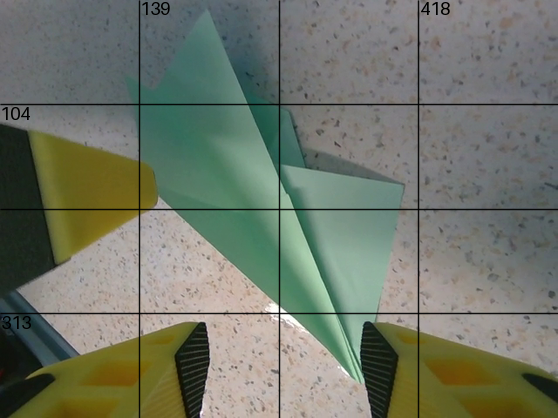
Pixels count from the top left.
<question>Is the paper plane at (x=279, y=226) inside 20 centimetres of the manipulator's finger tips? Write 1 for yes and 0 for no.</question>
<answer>1</answer>
